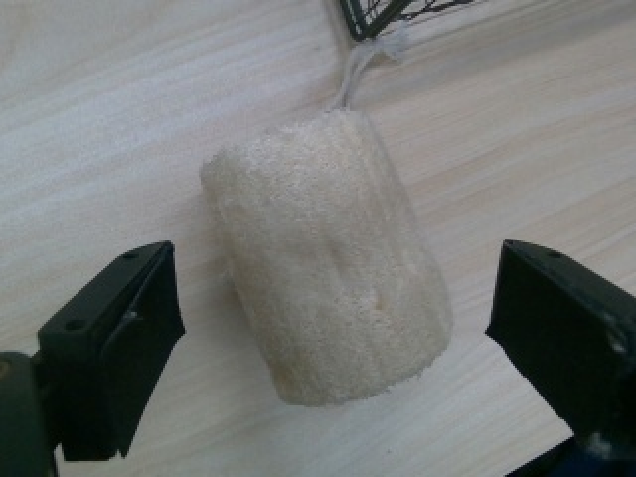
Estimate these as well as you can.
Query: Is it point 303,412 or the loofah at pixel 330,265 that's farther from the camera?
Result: Looks like point 303,412.
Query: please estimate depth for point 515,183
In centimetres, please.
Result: It's roughly 20.0 centimetres from the lens.
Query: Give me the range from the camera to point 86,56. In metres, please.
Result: Roughly 0.147 metres.
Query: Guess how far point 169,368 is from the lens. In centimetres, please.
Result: About 16.4 centimetres.
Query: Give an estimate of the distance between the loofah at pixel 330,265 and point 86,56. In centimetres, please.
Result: Roughly 11.5 centimetres.
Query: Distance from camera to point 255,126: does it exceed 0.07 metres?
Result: yes
